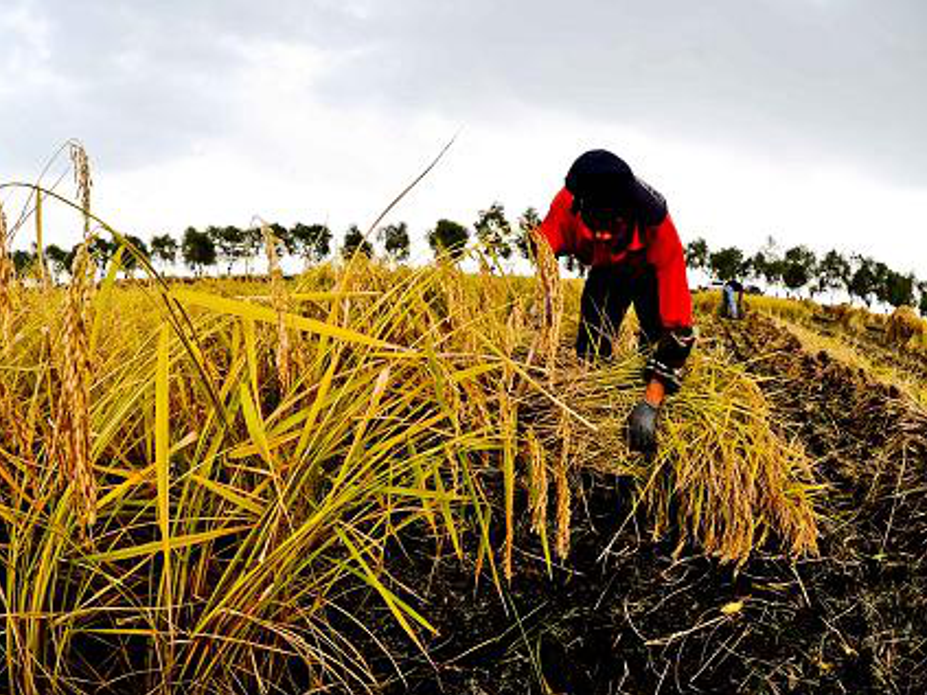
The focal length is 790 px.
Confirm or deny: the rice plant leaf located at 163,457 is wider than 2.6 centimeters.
No

